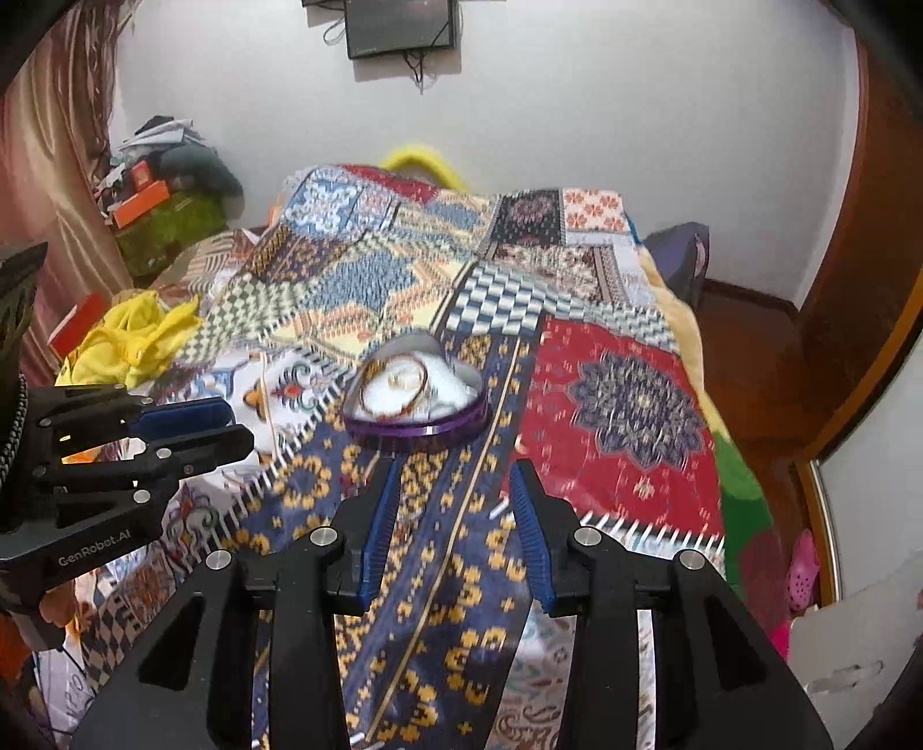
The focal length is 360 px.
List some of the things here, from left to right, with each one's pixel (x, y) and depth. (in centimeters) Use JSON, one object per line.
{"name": "bracelet", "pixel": [374, 368], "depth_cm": 27.8}
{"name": "purple heart-shaped box", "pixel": [462, 426], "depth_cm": 23.4}
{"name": "patchwork bedspread", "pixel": [591, 369], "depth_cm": 27.5}

